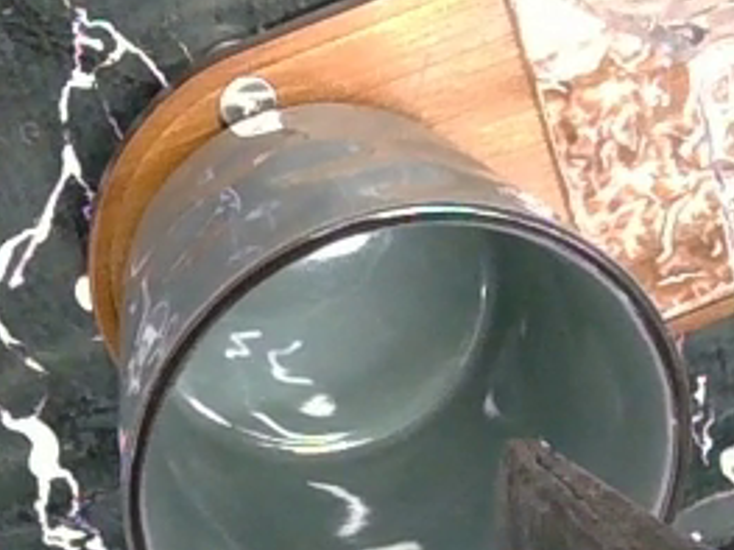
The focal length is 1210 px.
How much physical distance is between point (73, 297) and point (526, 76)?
0.379 feet

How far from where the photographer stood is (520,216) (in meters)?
0.175

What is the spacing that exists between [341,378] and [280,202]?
0.091 metres

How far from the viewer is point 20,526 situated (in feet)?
0.992

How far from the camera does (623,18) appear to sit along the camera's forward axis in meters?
0.199

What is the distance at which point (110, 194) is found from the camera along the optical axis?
24.8cm

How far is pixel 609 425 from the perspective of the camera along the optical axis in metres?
0.210

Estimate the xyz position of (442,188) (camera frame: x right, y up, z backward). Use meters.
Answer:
(0.010, 0.013, -0.179)

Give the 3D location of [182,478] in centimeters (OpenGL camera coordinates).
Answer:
(-3.4, -3.7, -21.4)

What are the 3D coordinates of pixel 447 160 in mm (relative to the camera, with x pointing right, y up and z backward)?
(13, 19, -204)

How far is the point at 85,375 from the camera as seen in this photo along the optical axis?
0.954 feet

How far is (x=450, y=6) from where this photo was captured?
251mm

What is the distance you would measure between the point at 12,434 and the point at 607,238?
15.0cm

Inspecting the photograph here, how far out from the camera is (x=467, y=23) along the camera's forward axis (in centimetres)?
25.3

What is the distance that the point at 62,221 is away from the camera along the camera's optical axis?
276 mm
